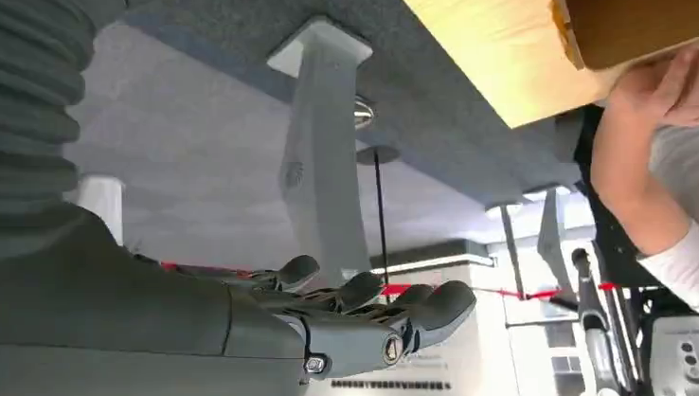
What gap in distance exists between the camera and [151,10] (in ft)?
4.472

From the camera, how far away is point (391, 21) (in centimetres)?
147.0

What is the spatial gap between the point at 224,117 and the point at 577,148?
63.60 inches

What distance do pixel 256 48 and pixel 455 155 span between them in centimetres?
160.1

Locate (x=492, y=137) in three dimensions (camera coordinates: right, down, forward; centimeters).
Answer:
(87.2, -36.6, 248.4)

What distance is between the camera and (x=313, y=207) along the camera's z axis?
1.296 m

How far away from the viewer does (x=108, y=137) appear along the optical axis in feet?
7.113

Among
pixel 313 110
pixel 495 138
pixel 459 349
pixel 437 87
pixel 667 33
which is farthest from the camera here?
pixel 459 349

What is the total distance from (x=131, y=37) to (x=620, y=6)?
1.629 m

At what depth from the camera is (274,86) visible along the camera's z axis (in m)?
1.826

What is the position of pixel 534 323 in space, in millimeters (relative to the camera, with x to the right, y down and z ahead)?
(2469, 1675, 5421)

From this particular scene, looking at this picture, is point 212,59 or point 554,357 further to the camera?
point 554,357

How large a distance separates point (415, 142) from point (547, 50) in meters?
2.064

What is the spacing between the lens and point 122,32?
144.7 cm

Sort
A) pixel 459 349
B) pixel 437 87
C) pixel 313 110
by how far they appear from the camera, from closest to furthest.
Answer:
1. pixel 313 110
2. pixel 437 87
3. pixel 459 349

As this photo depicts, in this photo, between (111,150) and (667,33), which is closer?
(667,33)

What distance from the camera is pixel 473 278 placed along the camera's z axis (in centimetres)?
544.2

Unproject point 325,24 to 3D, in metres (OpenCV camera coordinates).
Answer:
(-0.083, -0.601, 1.414)

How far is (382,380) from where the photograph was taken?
5.637 metres

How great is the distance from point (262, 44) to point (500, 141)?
5.368 ft

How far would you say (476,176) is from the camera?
124.13 inches

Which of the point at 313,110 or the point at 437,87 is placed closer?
the point at 313,110

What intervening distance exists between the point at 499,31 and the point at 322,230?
0.936 m
